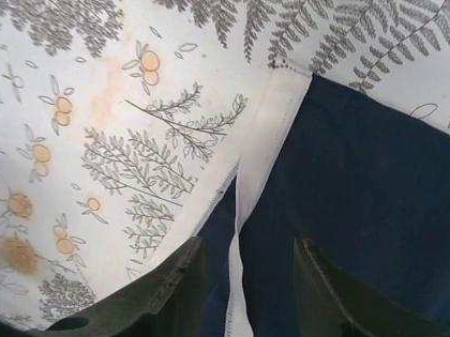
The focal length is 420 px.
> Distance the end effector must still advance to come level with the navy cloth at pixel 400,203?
2.8 centimetres
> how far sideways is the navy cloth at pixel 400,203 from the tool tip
6.3 centimetres to the right
